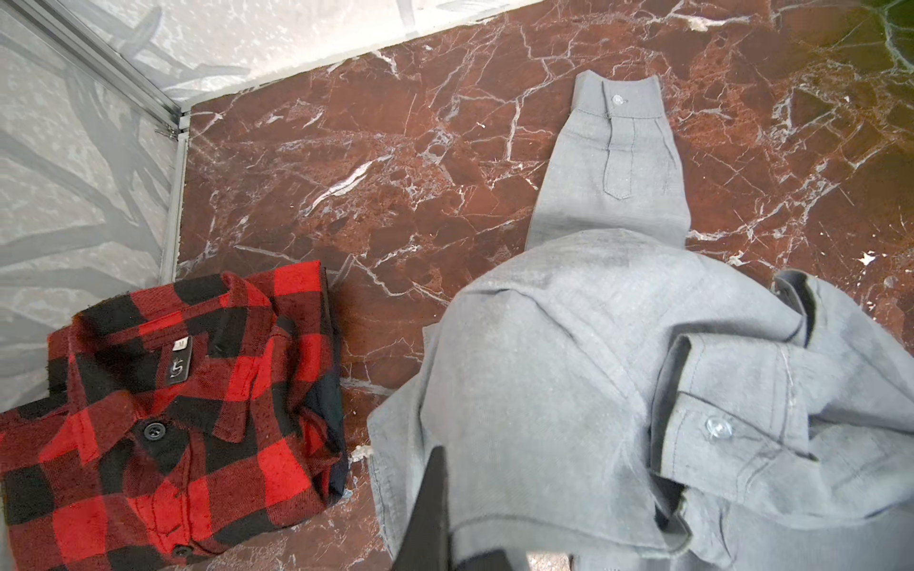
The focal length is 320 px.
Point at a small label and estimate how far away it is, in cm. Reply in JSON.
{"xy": [179, 369], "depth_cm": 26.4}
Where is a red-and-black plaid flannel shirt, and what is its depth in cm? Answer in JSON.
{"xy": [122, 494], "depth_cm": 23.3}
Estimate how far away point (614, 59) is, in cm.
38.1
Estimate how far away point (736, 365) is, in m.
0.178
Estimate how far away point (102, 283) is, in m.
0.383
